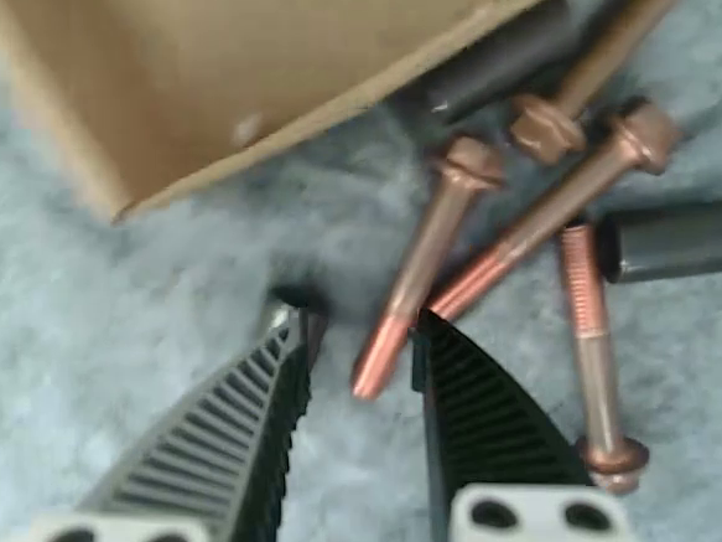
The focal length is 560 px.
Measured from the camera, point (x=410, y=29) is 13.6 centimetres away.
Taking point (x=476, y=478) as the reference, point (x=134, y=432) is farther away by 8.8 centimetres.
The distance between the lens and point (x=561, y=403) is 15.9 centimetres.
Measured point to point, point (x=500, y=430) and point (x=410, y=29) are 9.6 centimetres apart.
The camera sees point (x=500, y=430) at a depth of 9.3 centimetres.
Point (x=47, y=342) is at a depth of 16.6 centimetres.
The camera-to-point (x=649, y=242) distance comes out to 13.2 centimetres.
